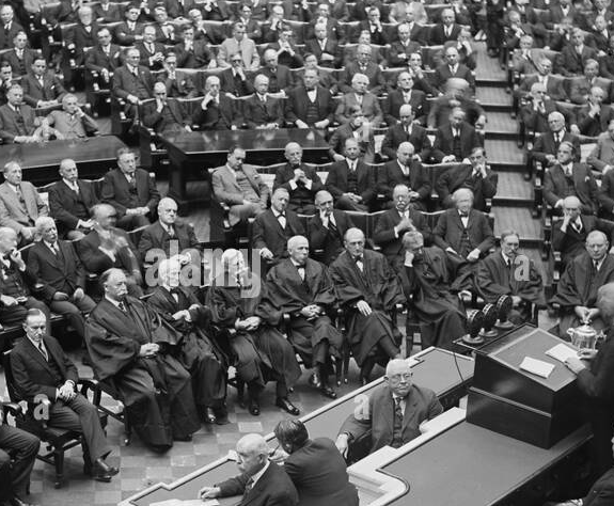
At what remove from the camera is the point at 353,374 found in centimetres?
1092

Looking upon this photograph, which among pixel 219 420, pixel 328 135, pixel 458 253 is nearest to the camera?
pixel 219 420

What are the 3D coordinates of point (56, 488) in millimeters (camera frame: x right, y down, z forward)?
(-1763, 1656, 8493)

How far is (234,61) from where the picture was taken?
15660mm

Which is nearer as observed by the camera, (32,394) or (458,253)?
(32,394)

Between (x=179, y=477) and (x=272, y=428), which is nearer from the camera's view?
(x=179, y=477)

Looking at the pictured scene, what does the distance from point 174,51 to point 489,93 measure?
14.1ft

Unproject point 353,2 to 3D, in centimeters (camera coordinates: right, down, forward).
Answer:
(71, -387, 1944)

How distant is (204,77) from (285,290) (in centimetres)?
596

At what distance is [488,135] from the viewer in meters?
15.5

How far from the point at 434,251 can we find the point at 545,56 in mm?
6653

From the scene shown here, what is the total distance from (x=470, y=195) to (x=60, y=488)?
16.4 ft

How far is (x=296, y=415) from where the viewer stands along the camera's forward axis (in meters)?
9.87

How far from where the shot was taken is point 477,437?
23.5 feet

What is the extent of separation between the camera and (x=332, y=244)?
38.7ft

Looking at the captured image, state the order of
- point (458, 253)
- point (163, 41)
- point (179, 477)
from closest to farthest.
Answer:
point (179, 477) < point (458, 253) < point (163, 41)

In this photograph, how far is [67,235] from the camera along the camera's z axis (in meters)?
11.5

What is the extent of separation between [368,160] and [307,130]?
4.72 feet

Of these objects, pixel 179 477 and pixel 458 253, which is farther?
pixel 458 253

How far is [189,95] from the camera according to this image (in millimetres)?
15307

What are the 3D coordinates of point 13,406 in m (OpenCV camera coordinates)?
(-2.04, 1.06, 8.40)

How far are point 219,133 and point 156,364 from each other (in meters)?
5.30

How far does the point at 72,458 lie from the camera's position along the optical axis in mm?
8950
